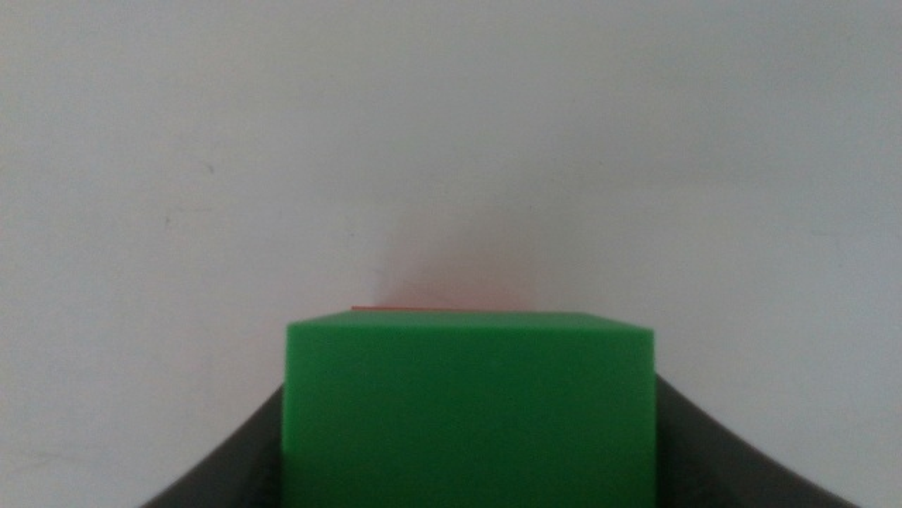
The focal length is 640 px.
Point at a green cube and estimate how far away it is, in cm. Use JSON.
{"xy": [458, 408], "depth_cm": 9.1}
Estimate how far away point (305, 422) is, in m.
0.09
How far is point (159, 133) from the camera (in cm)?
18.7
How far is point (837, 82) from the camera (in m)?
0.20
